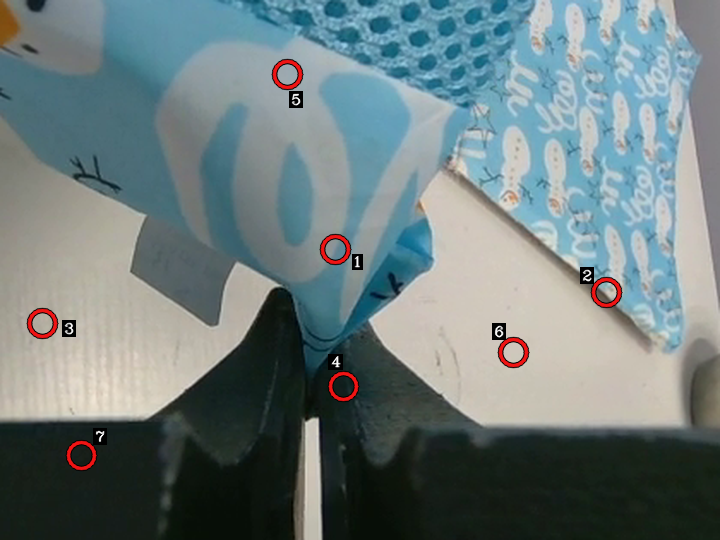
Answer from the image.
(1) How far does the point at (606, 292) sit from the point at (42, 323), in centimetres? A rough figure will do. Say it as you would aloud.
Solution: Forty-three centimetres.
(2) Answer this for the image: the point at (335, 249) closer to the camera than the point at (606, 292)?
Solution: Yes.
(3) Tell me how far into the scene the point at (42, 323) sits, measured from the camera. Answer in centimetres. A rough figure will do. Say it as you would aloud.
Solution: Twenty-five centimetres.
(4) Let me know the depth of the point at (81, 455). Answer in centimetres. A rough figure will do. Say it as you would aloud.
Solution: Three centimetres.
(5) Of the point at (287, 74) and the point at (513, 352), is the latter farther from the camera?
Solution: Yes.
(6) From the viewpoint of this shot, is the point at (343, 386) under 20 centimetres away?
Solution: Yes.
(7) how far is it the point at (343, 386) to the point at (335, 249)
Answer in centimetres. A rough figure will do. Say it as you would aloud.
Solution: Two centimetres.
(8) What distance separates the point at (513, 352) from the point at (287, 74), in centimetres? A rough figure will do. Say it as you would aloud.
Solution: Forty-one centimetres.
